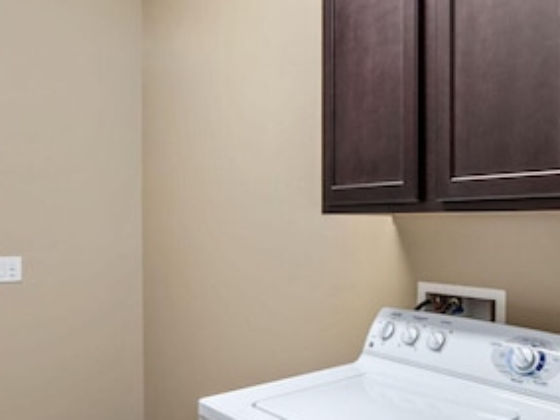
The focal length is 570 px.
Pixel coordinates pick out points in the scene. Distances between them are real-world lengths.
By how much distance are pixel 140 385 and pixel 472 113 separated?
2.64 metres

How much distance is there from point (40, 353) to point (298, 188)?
166 cm

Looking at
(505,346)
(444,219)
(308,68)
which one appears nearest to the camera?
(505,346)

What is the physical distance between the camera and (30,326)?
2999mm

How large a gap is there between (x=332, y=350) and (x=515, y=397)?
870 millimetres

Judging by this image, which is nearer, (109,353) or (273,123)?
(273,123)

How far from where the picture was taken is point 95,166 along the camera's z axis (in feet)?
10.4

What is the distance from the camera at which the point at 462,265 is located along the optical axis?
158 centimetres

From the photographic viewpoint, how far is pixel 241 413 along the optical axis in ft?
4.22

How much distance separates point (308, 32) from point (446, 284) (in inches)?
42.6

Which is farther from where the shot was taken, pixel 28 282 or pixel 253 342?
pixel 28 282

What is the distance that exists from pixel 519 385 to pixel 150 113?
2.49 meters

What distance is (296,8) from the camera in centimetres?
220

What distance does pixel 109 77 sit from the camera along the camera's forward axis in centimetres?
320

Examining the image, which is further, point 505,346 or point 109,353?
point 109,353

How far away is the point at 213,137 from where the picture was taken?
8.80 ft

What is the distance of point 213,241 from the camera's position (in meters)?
2.68

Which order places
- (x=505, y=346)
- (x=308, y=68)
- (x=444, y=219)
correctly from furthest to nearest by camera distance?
(x=308, y=68) > (x=444, y=219) > (x=505, y=346)

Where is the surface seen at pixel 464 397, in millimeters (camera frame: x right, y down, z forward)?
(442, 448, 1307)

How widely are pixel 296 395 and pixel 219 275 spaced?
1279 mm

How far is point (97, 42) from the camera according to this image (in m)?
3.17

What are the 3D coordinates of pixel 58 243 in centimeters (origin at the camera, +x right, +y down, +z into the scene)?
(-105, 17, 307)

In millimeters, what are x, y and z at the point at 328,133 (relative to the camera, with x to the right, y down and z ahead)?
(143, -212, 1598)
